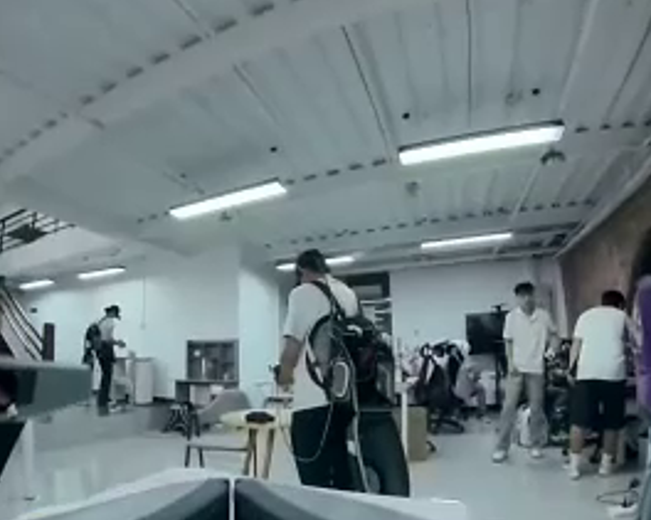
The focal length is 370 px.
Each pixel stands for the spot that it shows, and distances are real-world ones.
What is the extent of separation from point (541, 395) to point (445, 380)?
1214mm

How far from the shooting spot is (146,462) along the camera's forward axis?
3200mm

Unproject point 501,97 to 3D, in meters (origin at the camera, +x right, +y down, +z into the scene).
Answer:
(1.447, -1.296, 2.910)

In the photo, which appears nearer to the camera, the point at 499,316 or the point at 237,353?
the point at 237,353

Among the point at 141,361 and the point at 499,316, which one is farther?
the point at 499,316

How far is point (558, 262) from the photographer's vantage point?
5560 mm

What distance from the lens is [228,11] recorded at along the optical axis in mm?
1913

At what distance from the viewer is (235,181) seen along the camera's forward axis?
3.978 meters

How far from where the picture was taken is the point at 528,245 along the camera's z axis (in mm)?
5547

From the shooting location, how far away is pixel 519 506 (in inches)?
92.56

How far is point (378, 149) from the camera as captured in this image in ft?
11.906

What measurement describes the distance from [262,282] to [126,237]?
6.478 ft

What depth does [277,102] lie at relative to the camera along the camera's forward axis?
2.811 meters

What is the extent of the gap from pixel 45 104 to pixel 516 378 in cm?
492.2

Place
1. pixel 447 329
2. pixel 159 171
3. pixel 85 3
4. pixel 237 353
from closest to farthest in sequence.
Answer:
1. pixel 85 3
2. pixel 159 171
3. pixel 237 353
4. pixel 447 329

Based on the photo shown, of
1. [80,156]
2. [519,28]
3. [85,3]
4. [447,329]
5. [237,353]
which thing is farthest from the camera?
[447,329]

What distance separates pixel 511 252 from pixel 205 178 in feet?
14.410

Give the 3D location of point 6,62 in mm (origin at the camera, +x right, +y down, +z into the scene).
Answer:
(-2028, -1409, 1770)

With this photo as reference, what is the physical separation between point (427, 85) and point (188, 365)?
13.867ft

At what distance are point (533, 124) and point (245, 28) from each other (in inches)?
82.98

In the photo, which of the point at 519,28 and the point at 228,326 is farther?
the point at 228,326

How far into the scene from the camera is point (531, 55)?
8.009 feet

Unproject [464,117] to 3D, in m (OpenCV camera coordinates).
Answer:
(1.217, -1.214, 3.169)
